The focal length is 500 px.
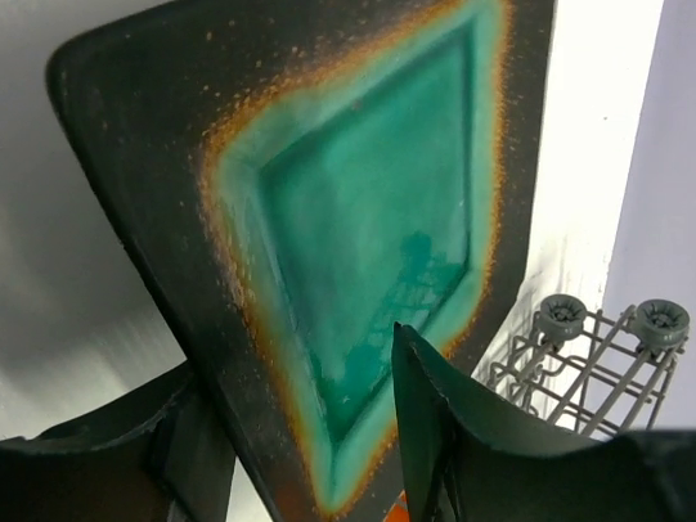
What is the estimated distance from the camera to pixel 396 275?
0.199 m

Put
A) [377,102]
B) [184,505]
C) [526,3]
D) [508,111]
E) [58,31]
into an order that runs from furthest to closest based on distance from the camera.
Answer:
[508,111]
[526,3]
[377,102]
[58,31]
[184,505]

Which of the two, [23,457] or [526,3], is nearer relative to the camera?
[23,457]

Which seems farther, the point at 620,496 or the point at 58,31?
the point at 58,31

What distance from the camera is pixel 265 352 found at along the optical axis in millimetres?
140

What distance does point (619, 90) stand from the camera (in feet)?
1.159

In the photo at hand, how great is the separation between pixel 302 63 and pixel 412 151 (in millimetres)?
67

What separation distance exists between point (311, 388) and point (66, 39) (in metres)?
0.120

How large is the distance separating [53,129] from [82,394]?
0.073 meters

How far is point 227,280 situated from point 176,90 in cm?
4.4

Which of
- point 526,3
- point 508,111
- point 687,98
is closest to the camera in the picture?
point 526,3

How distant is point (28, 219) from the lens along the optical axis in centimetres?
11.7

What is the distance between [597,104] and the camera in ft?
1.094

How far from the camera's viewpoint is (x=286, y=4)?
0.380 ft

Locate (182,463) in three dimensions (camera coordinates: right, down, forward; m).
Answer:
(-0.029, 0.036, 0.086)

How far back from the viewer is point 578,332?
33.4 cm

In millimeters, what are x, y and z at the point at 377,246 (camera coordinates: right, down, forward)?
(11, -5, 183)

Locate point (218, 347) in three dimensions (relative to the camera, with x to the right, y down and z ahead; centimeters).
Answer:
(-3.1, 2.1, 12.0)

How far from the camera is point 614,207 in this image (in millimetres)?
434

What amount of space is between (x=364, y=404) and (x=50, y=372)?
0.116 m

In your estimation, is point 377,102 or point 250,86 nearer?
point 250,86

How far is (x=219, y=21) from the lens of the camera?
0.341ft

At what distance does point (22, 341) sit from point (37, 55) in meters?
0.068
